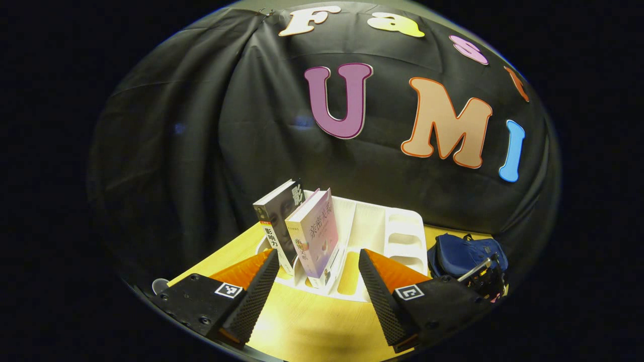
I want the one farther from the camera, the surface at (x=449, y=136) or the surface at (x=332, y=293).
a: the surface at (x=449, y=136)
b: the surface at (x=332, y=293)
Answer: a
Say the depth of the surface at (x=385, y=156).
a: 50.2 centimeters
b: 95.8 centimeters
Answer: a
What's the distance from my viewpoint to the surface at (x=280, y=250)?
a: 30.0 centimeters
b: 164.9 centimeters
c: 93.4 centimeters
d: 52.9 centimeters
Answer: a
